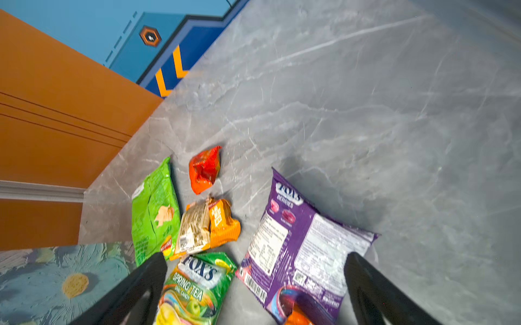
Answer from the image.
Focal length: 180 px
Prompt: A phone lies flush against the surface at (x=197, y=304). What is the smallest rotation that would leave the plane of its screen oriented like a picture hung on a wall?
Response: 66 deg.

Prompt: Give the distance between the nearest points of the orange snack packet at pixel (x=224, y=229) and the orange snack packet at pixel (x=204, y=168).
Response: 23 mm.

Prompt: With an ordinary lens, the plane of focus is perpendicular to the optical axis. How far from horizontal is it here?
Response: 35 deg.

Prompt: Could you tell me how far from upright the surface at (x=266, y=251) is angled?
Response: 81 deg.

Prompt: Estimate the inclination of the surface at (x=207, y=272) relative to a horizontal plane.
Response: 44 deg.

